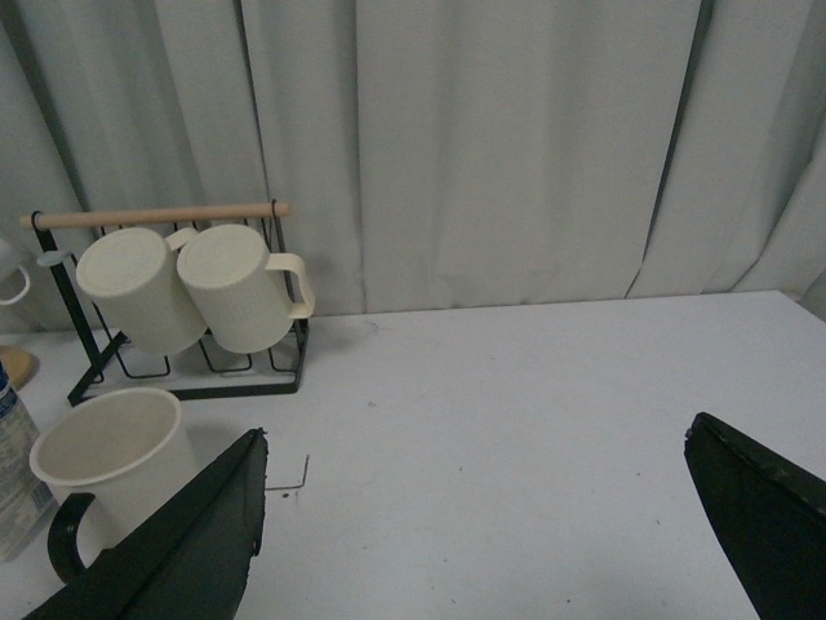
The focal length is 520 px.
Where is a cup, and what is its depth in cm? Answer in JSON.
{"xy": [230, 274], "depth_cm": 42.1}
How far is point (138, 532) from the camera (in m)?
0.071
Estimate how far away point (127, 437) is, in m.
0.393
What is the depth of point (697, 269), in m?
0.638
